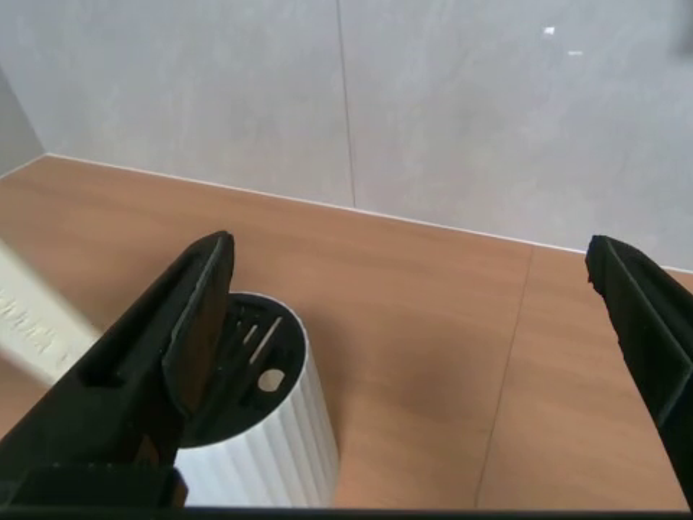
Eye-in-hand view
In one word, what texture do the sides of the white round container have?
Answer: Ribbed
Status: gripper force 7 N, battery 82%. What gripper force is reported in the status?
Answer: The reported gripper force is 7 N.
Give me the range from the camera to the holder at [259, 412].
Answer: 32.9 cm from the camera.
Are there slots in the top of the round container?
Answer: Yes, there are slots.
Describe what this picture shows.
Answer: Two black gripper fingers reach over a brown wood-look surface with a white cylindrical holder with a black top, a pale object at the left edge and a grey wall behind.
